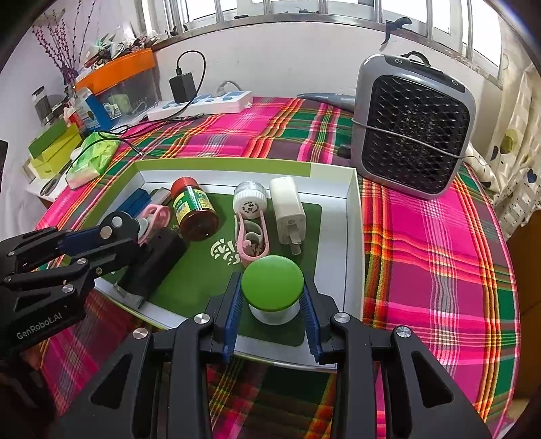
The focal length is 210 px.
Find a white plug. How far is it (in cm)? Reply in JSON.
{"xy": [287, 209], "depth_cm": 13.3}
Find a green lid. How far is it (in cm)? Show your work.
Pixel: (272, 287)
Opposite edges: (245, 297), (300, 269)
Size in pixels = sqrt((300 - 245)^2 + (297 - 269)^2) = 62 px
Actual size ≈ 3.3 cm
Depth = focal length * actual size / size in pixels = 210 * 3.3 / 62 = 11.2 cm
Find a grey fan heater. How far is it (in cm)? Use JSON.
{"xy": [413, 128], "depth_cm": 12.9}
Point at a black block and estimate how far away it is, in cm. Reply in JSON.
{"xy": [156, 263], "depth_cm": 13.4}
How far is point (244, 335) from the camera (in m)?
0.117
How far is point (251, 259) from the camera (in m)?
0.132
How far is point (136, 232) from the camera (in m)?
0.131
